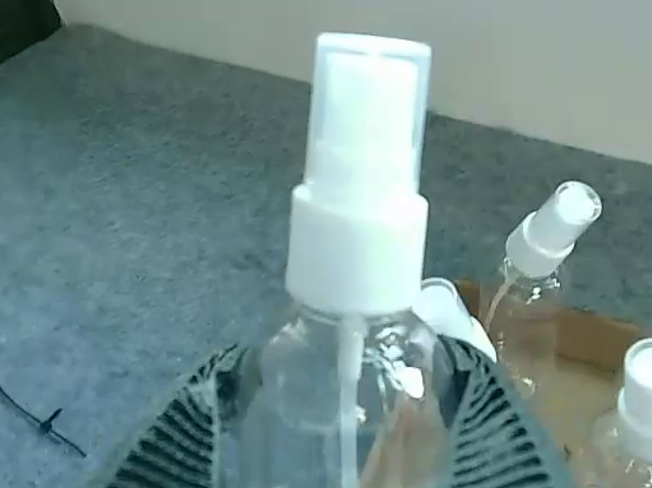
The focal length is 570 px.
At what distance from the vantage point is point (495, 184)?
0.410 metres

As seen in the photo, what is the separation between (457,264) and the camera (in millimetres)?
367

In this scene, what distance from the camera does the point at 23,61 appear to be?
0.617 metres

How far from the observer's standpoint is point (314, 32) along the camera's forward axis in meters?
0.487

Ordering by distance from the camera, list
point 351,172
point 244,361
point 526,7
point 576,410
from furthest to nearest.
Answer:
point 526,7 > point 576,410 > point 244,361 > point 351,172

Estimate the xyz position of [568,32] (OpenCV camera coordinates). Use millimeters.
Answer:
(159, -139, 370)

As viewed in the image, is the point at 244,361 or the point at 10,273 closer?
the point at 244,361

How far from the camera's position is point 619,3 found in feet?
1.119

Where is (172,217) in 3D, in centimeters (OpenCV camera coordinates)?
(-11.2, -2.0, 43.3)

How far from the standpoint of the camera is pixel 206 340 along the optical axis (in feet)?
1.166

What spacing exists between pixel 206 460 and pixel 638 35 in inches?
14.67

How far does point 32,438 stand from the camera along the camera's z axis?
1.080 feet

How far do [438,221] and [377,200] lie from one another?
31.6 cm

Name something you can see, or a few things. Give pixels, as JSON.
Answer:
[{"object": "clear bottle", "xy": [324, 416]}]

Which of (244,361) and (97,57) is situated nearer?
(244,361)

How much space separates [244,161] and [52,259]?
15.5 cm

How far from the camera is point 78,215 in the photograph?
448 mm

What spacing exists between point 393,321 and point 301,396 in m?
0.020
